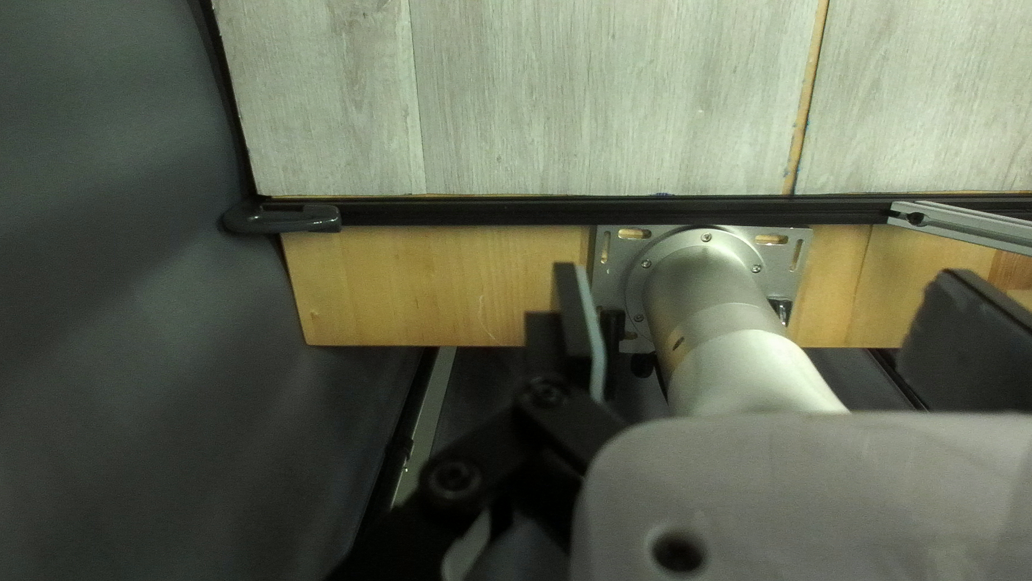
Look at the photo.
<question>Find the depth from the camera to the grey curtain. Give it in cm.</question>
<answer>39.7</answer>
